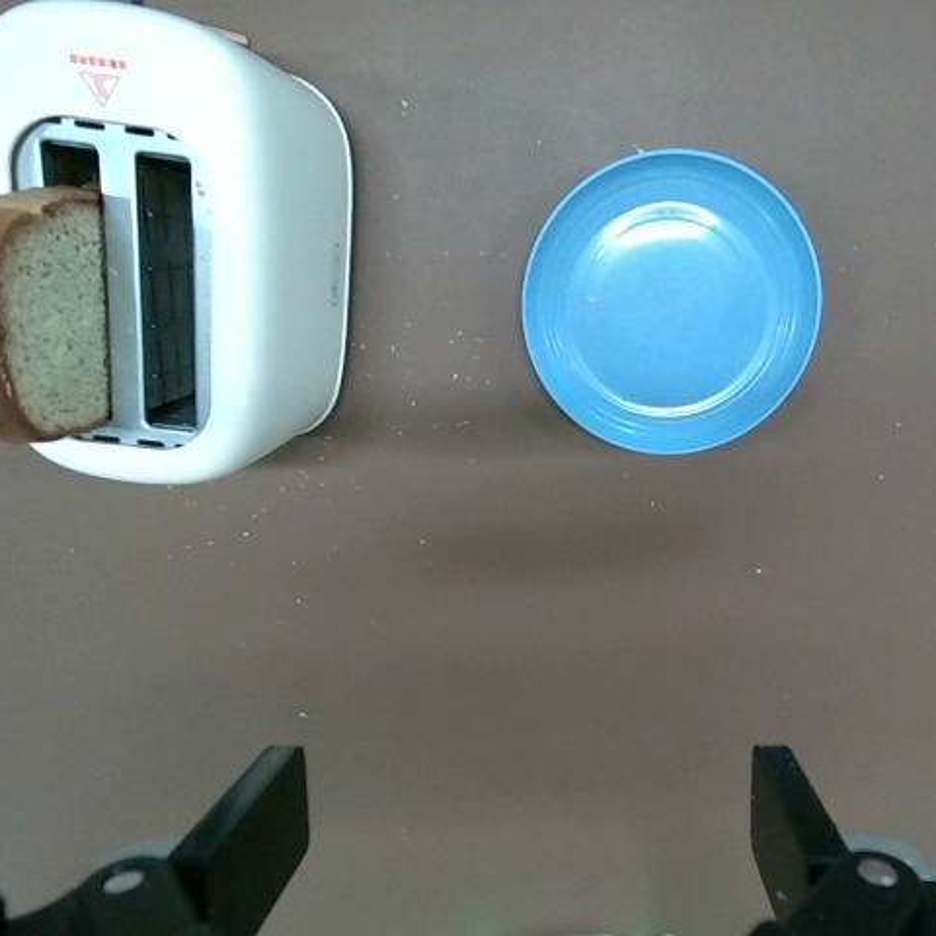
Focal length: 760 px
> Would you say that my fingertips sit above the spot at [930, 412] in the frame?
No.
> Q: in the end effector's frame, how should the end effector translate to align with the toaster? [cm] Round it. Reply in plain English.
16 cm to the left and 19 cm up to line up with the toaster.
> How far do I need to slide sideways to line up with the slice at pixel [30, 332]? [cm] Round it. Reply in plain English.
Looks like 22 cm to the left.
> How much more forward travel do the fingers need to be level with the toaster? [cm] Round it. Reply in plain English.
It's 20 cm.
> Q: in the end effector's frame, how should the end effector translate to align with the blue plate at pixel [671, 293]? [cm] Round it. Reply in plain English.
Roughly 7 cm to the right and 16 cm up.
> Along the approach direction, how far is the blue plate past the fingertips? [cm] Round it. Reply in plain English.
Something like 36 cm.
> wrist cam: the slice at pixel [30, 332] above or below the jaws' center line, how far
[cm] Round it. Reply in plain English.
About 11 cm up.
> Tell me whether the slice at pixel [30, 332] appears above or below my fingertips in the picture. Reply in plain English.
In the picture, the slice at pixel [30, 332] is above the fingertips.
